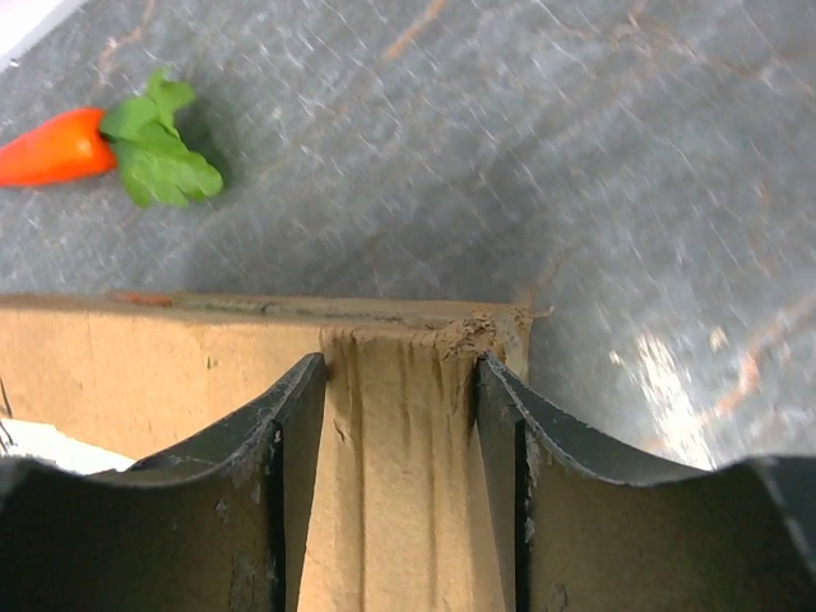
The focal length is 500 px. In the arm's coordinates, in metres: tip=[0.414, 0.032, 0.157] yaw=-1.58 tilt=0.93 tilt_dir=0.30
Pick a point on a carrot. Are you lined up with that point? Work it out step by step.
Carrot: at (52, 144)
Spot straight below the gripper: (398, 367)
Gap right in the picture ≈ -0.301 m
Gap up in the picture ≈ 0.131 m
Picture right, in the arm's axes = (cos(yaw), sin(yaw)) = (cos(-1.58), sin(-1.58)) = (-0.009, -1.000)
Picture up, in the arm's axes = (-sin(yaw), cos(yaw)) = (1.000, -0.009)
Move = gap right * picture right + gap up * picture up = -0.301 * (-0.009, -1.000) + 0.131 * (1.000, -0.009) = (0.134, 0.300) m
New position = tip + move = (0.414, 0.032) + (0.134, 0.300) = (0.548, 0.332) m
Distance to move = sqrt(0.134^2 + 0.300^2) = 0.329 m
Lined up (within 0.02 m)? 0.329 >= 0.02, so no
